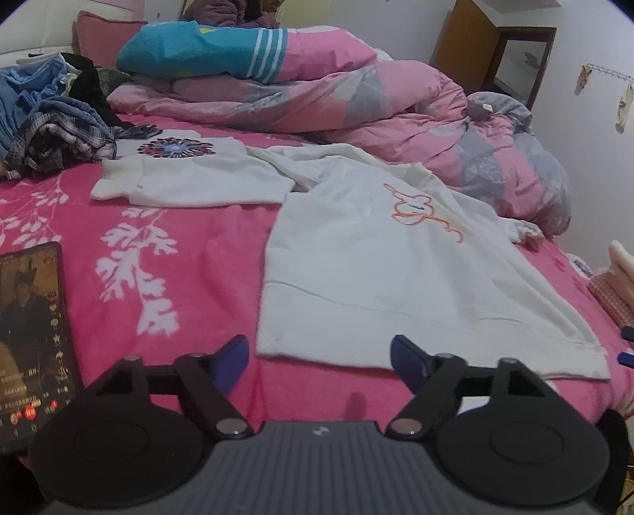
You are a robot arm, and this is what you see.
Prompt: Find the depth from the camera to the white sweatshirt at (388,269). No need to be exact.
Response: The depth is 29 cm.

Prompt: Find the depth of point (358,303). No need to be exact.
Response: The depth is 23 cm.

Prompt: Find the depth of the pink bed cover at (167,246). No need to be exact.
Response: The depth is 22 cm.

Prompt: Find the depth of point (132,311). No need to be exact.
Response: The depth is 16 cm.

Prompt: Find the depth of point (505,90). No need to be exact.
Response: The depth is 218 cm.

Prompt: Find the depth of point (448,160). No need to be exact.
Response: The depth is 66 cm.

